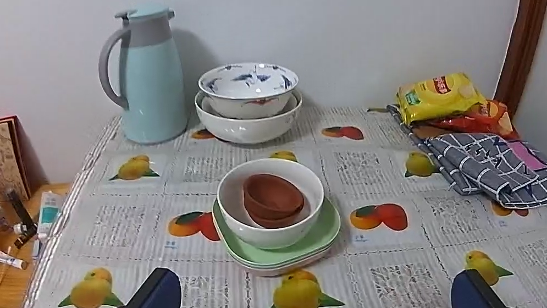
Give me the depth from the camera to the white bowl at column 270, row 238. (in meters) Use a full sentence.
Seen from the camera, the white bowl at column 270, row 238 lies at a depth of 0.348 meters.
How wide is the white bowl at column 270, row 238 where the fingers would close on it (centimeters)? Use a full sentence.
In reality, the white bowl at column 270, row 238 is 11.9 centimeters wide.
